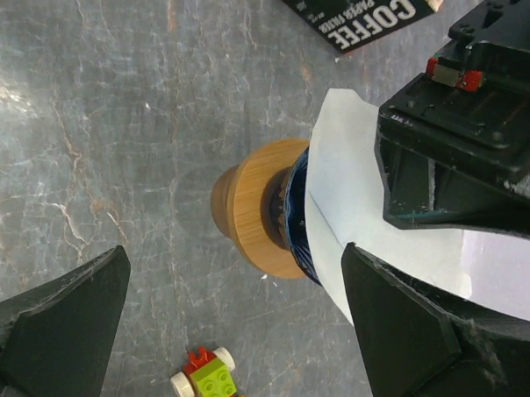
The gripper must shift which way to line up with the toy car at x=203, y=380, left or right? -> left
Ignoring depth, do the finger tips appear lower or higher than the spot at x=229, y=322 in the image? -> higher
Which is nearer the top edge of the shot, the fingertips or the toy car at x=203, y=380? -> the fingertips
